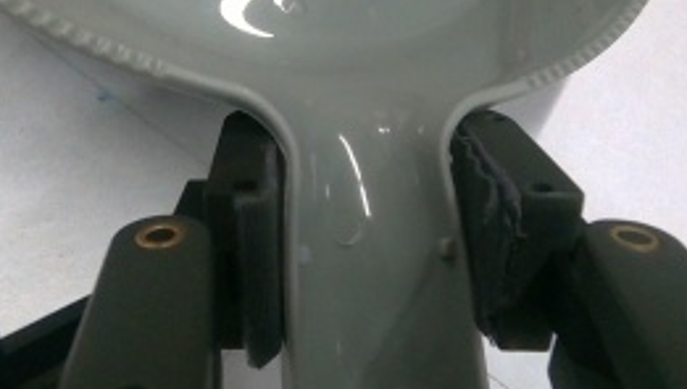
The scene depth at point <422, 350> is 80 millimeters.
How much farther point <530, 3> is than point <493, 166> from the camera: 41 millimeters.
The image puts point <627, 201> at a depth of 147 millimeters.
Measured point to point, point <422, 350> and point <530, 3> are 80 millimeters apart.
The distance between the lens and point <443, 266> is 86 millimeters.
The real-world distance between point <443, 266> and point <540, 306> is approximately 15 millimeters.
